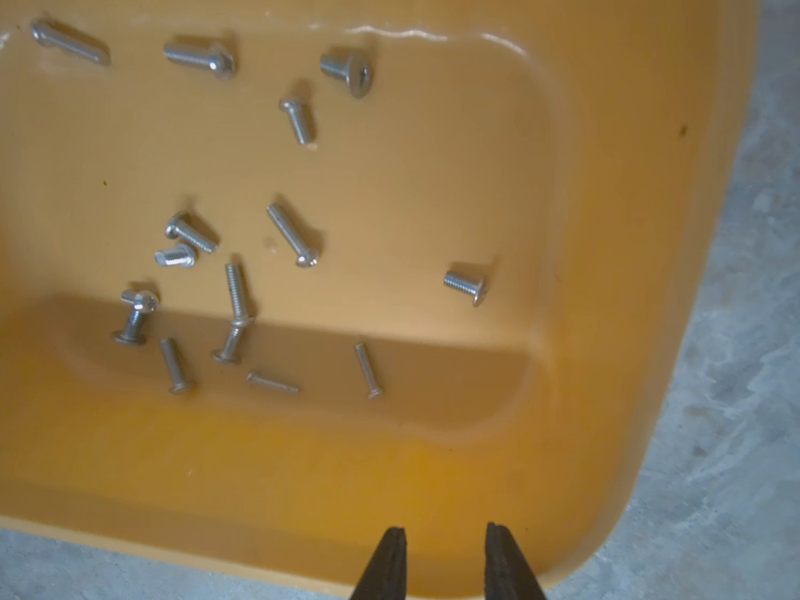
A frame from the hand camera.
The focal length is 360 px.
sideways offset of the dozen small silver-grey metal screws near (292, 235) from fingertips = 6.0 centimeters to the left
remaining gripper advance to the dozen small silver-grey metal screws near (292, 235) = 7.5 centimeters
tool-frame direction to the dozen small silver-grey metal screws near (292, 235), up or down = up
